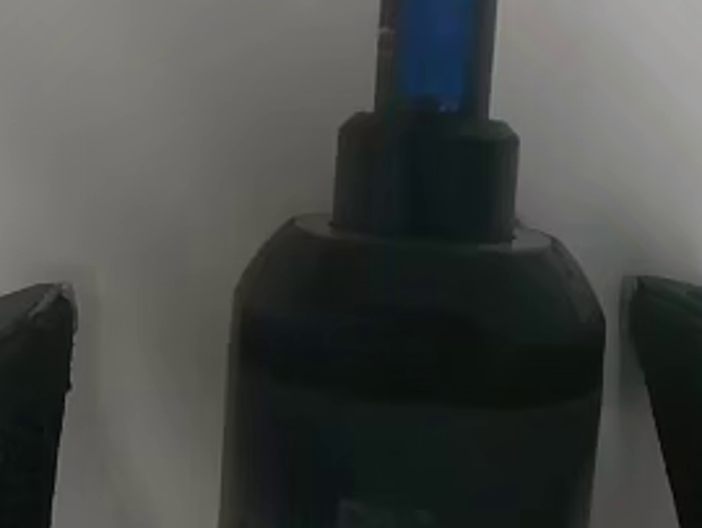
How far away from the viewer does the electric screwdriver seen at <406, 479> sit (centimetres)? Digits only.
7.9
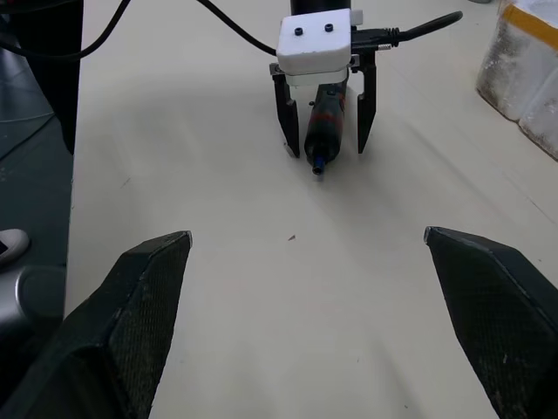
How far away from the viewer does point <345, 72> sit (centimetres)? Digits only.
21.3
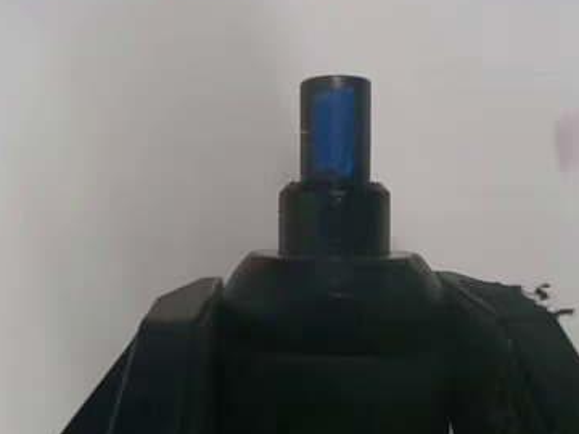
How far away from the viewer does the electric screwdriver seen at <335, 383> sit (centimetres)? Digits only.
7.7
